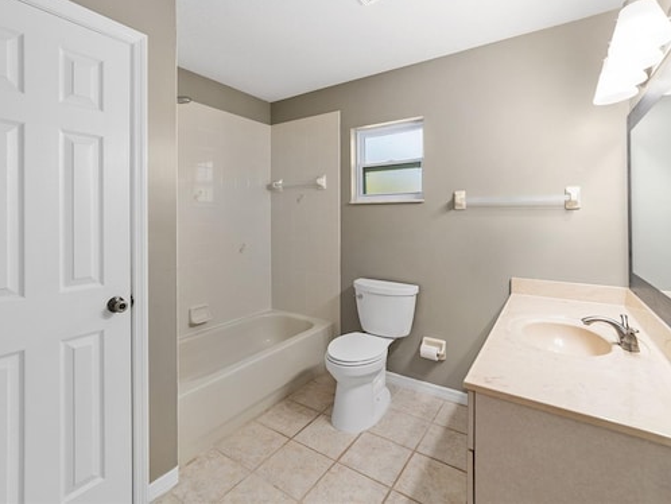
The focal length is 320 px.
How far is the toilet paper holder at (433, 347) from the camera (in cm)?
216.8
